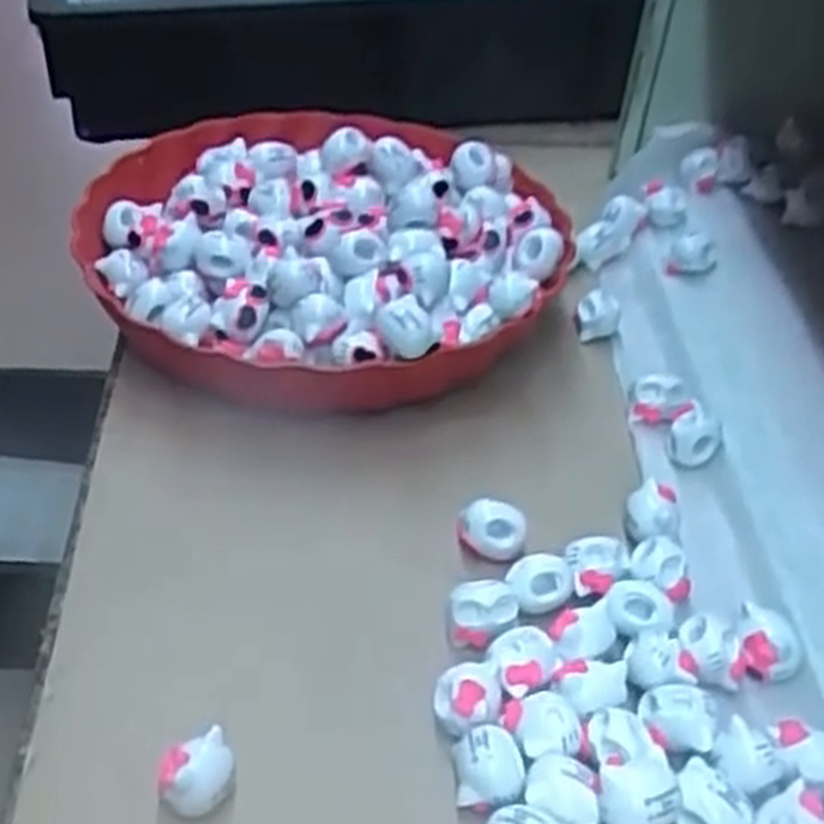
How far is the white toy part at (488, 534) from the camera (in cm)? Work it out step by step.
Endpoints: (457, 530), (526, 530)
Physical size: about 2.7 cm
Size in pixels = 526 - 457 = 69 px
Focal length: about 1120 px
Depth = focal length * physical size / size in pixels = 1120 * 2.7 / 69 = 43.8 cm
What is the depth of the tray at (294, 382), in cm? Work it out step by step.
Endpoints: (71, 247), (576, 247)
Physical size: about 25.8 cm
Size in pixels = 576 - 71 = 505 px
Depth = focal length * physical size / size in pixels = 1120 * 25.8 / 505 = 57.2 cm
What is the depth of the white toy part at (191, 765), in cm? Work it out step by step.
Endpoints: (196, 737), (196, 818)
Physical size: about 2.6 cm
Size in pixels = 818 - 737 = 81 px
Depth = focal length * physical size / size in pixels = 1120 * 2.6 / 81 = 36.0 cm
